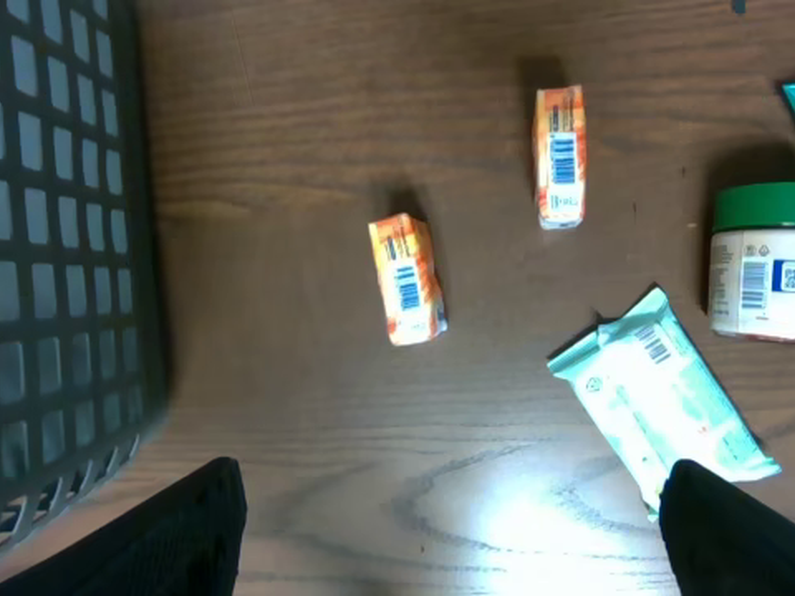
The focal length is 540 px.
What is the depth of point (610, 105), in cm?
34.8
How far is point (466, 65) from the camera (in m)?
0.356
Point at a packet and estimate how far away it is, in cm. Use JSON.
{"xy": [633, 370], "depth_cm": 33.1}
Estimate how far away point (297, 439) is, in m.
0.374
